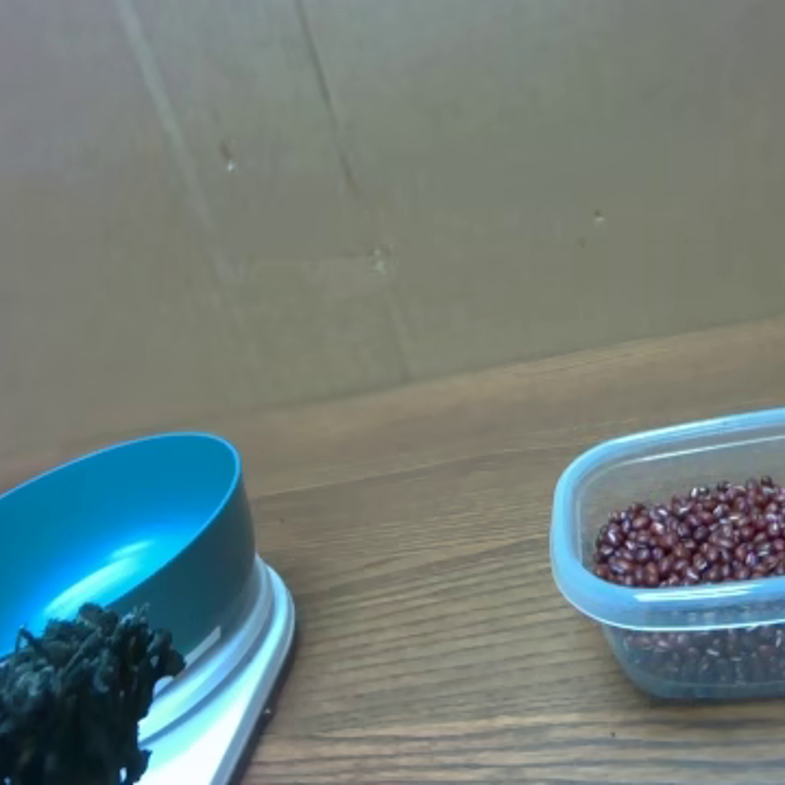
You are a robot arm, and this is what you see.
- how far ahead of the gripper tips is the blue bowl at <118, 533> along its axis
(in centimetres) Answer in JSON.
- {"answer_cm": 25.7}
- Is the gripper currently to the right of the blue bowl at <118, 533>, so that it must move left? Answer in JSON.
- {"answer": true}
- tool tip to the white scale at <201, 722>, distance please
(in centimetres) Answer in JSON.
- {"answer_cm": 27.3}
